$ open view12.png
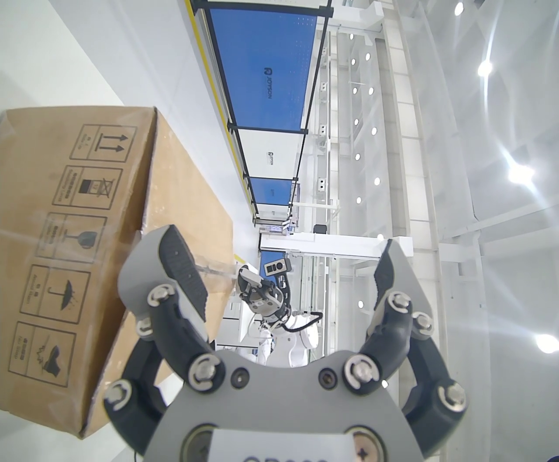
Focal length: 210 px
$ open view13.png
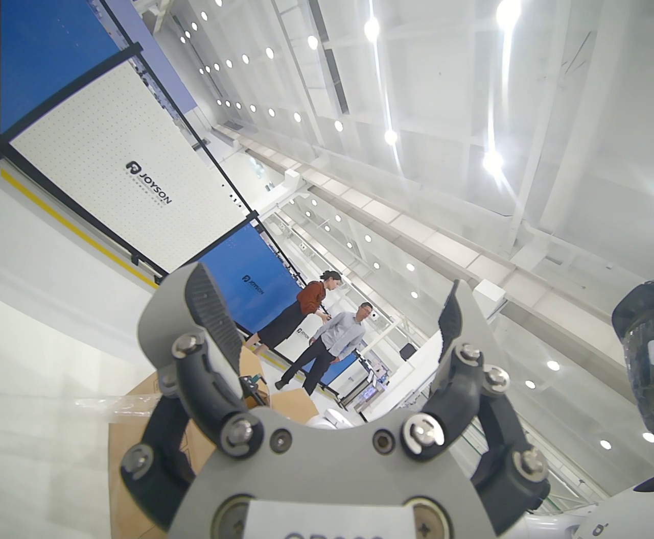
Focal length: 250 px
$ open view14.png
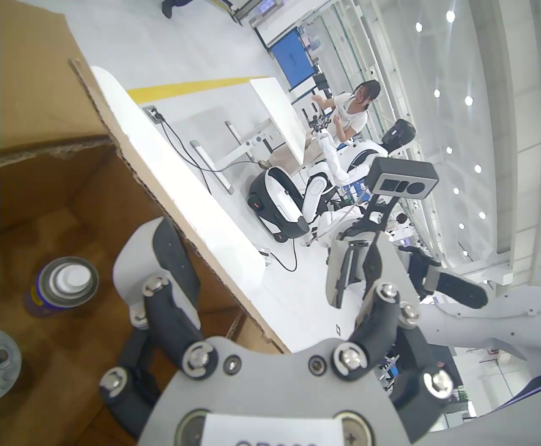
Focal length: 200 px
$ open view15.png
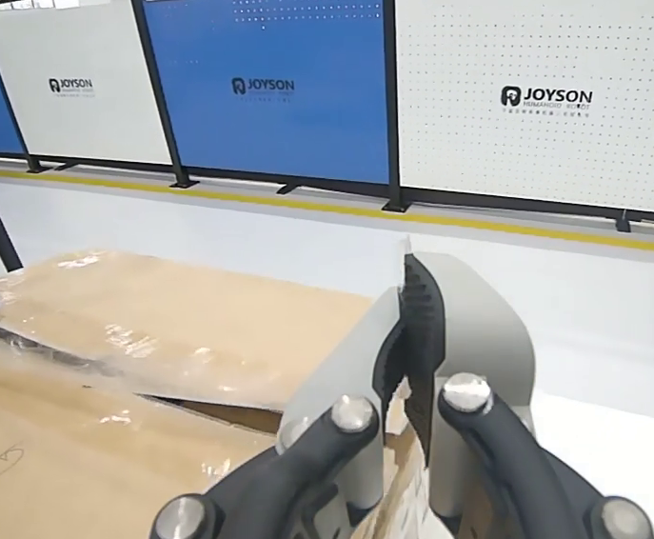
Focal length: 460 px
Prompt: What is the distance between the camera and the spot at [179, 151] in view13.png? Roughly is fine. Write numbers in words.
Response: one hundred ninety-three centimetres

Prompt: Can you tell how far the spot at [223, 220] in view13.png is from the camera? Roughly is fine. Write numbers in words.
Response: two hundred forty-two centimetres

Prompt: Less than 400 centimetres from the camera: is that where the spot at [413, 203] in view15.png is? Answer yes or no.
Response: yes

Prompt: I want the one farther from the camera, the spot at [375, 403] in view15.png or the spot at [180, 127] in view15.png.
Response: the spot at [180, 127] in view15.png

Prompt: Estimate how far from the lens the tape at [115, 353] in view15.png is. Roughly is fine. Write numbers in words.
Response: twenty-six centimetres

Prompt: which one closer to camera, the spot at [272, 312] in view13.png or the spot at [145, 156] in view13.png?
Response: the spot at [145, 156] in view13.png

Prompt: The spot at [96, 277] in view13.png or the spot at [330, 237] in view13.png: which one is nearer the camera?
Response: the spot at [96, 277] in view13.png

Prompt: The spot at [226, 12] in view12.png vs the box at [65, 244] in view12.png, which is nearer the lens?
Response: the box at [65, 244] in view12.png

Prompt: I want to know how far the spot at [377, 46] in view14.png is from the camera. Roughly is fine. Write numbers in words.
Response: five hundred fifty-nine centimetres

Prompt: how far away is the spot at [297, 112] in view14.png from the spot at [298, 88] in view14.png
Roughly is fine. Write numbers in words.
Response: four hundred forty-seven centimetres

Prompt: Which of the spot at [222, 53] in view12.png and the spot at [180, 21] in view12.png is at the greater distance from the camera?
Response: the spot at [222, 53] in view12.png

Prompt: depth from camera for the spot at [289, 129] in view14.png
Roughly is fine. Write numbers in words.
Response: one hundred fifty-two centimetres

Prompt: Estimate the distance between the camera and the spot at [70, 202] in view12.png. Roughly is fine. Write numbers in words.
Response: fourteen centimetres

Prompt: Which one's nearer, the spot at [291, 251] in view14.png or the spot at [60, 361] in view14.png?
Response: the spot at [60, 361] in view14.png

